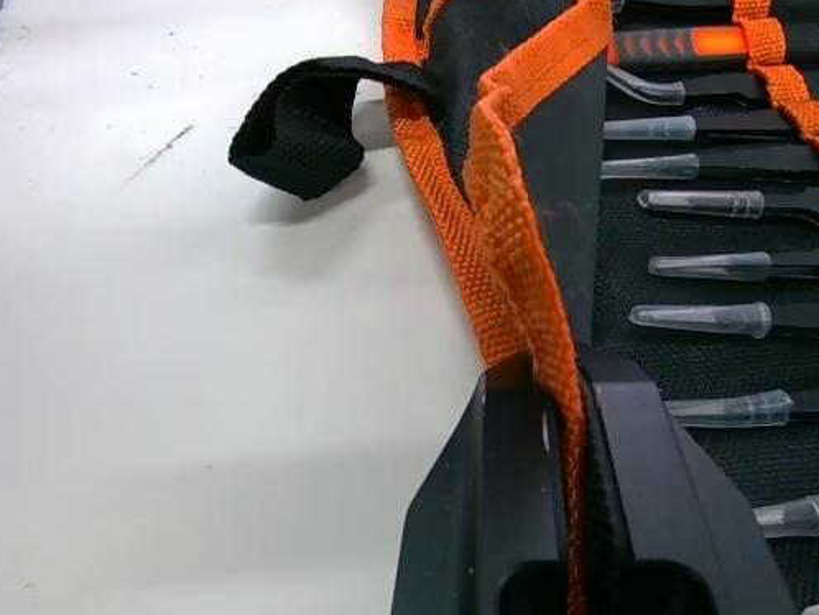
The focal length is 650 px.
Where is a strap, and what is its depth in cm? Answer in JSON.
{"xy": [296, 145], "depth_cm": 12.6}
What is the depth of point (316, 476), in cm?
10.2
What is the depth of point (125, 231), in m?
0.13
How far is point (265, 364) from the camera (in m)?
0.11
